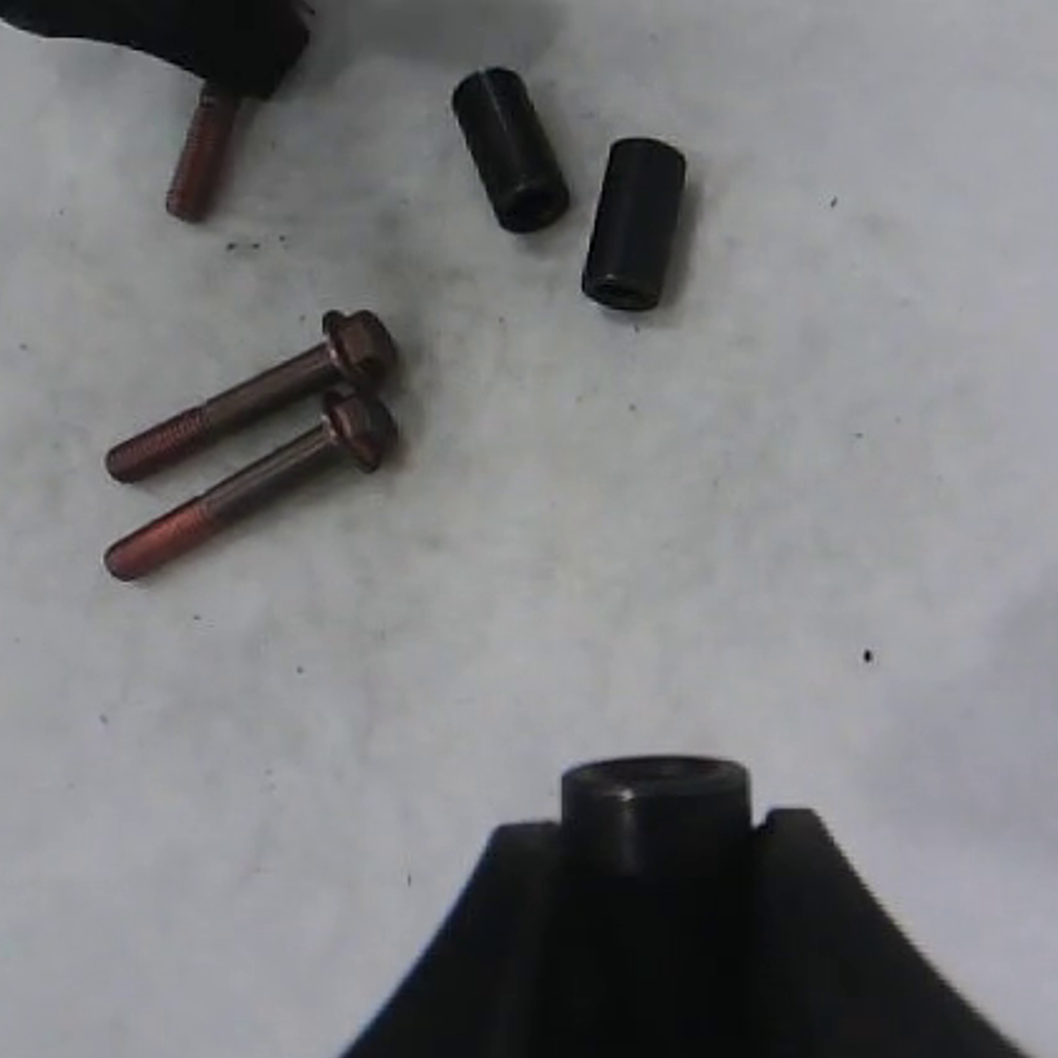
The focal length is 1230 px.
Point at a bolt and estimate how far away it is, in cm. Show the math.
Location: (353, 432)
Edge pixels: (117, 541), (392, 416)
Apparent span = √((392 - 117)² + (541 - 416)²) = 302 px
Actual span ≈ 6.9 cm
Distance = focal length · actual span / apparent span = 1230 · 6.9 / 302 = 28.1 cm
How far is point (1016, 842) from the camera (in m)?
0.235
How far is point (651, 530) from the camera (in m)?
0.263
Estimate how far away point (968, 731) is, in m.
0.241
